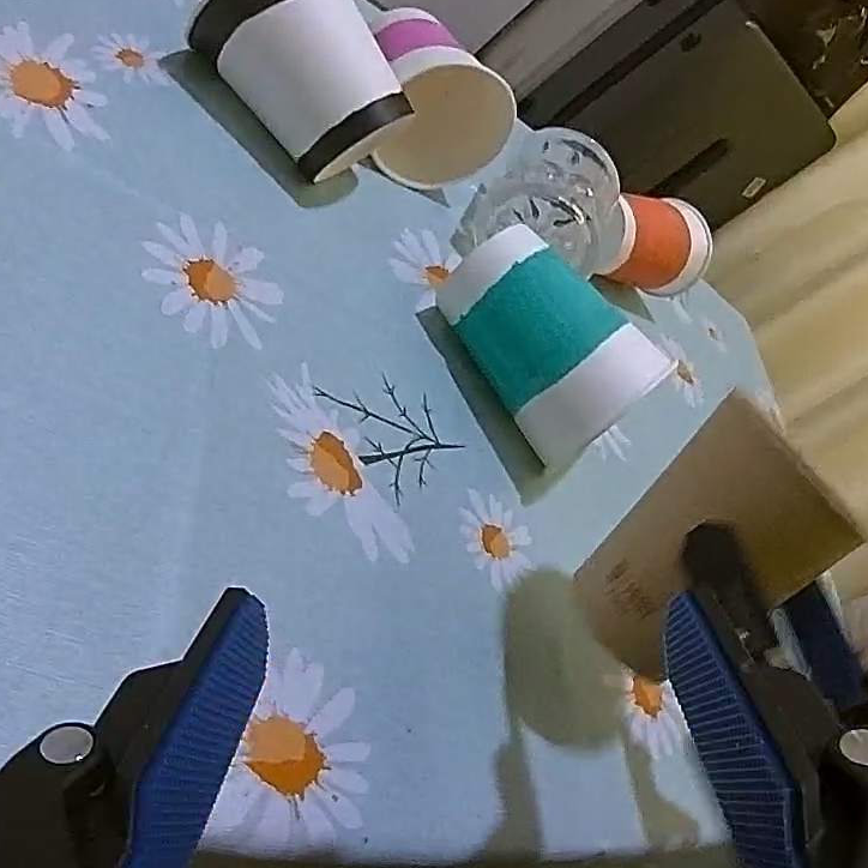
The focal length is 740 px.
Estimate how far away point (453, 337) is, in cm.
33.5
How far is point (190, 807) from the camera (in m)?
0.077
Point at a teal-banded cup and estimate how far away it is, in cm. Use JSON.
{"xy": [564, 361], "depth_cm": 29.4}
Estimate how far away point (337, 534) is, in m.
0.231
